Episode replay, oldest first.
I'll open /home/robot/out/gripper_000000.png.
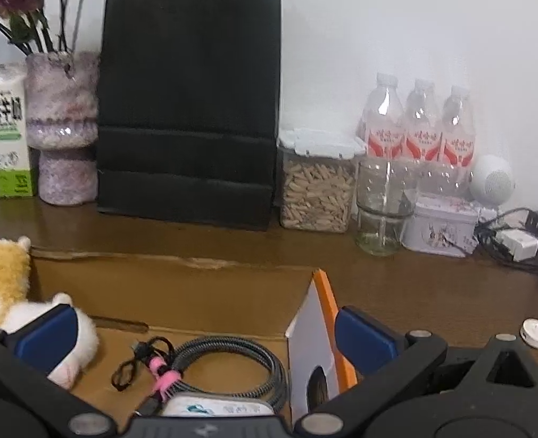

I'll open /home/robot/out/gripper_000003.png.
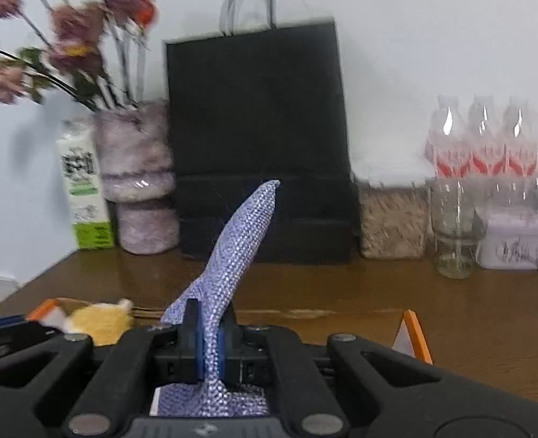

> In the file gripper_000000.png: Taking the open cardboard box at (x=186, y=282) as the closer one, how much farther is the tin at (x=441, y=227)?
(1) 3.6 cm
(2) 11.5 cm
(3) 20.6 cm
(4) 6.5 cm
3
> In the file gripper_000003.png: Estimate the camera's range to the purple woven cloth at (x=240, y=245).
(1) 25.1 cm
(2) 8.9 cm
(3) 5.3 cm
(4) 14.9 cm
4
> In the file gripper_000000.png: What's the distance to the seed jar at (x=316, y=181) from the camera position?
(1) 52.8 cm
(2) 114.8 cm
1
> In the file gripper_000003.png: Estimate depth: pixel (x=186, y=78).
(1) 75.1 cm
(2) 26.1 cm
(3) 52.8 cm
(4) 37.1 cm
3
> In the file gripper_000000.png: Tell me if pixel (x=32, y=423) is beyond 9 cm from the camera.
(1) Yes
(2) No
2
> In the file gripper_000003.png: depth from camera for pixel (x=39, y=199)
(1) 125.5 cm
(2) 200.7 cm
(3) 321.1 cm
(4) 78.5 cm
4
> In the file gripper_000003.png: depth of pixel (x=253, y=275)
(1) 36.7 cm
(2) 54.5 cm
2
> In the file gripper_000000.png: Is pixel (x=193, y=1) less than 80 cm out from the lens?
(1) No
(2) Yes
2
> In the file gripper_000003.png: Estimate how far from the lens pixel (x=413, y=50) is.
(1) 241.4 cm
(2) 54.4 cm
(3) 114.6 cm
2
